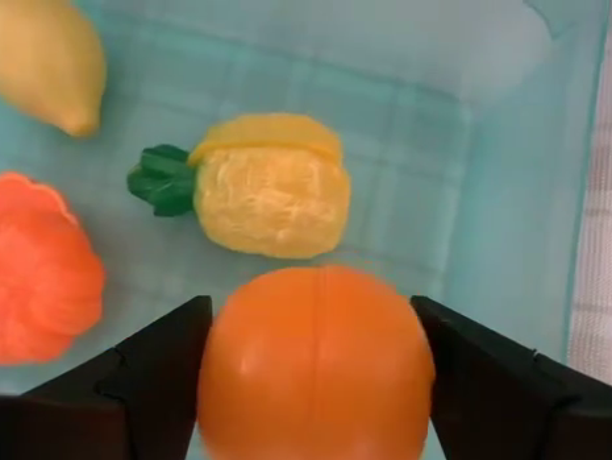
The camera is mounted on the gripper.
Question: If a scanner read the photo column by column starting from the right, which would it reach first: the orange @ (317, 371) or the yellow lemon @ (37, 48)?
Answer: the orange

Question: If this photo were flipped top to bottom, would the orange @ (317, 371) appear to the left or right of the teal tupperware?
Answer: left

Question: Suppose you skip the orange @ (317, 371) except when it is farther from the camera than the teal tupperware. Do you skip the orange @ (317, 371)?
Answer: yes

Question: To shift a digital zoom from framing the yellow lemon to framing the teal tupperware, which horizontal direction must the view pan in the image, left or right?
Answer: right

